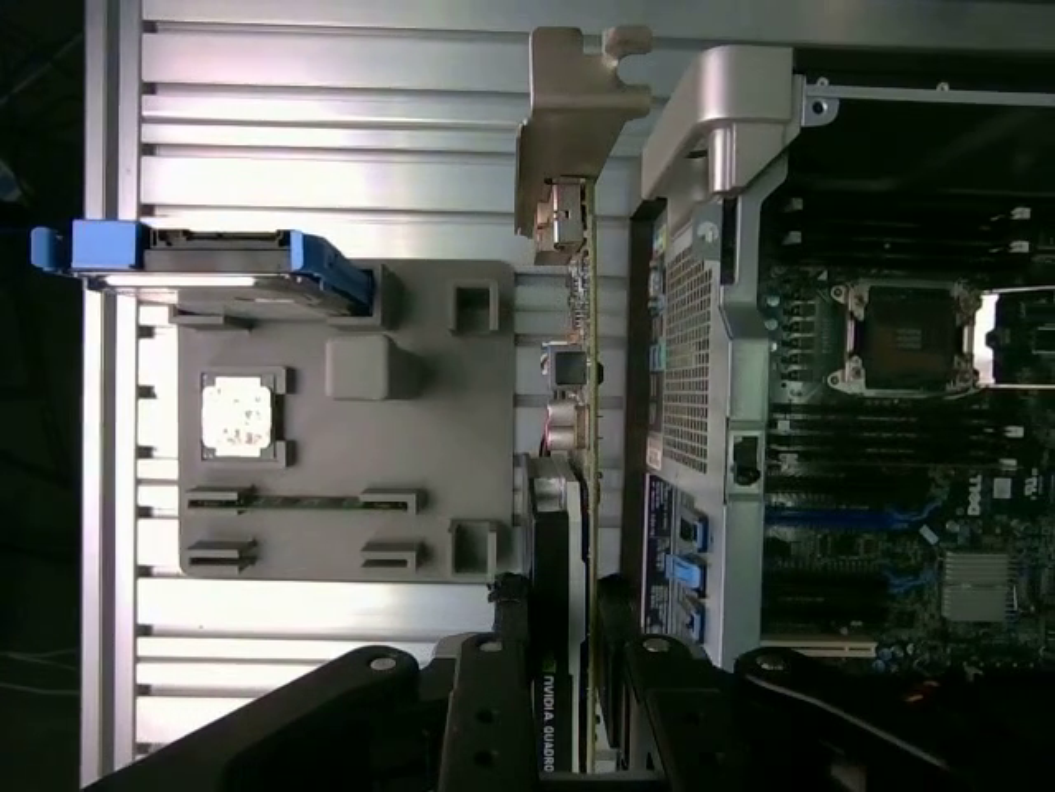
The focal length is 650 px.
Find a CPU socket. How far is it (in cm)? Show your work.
Location: (907, 347)
Opposite edges: (845, 338), (970, 340)
Size in pixels = sqrt((970 - 845)**2 + (340 - 338)**2) = 125 px
Real size ~ 8.2 cm
Distance = focal length * real size / size in pixels = 650 * 8.2 / 125 = 42.6 cm
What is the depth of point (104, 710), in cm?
43.3
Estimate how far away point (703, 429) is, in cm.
29.8
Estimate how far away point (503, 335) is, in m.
0.42
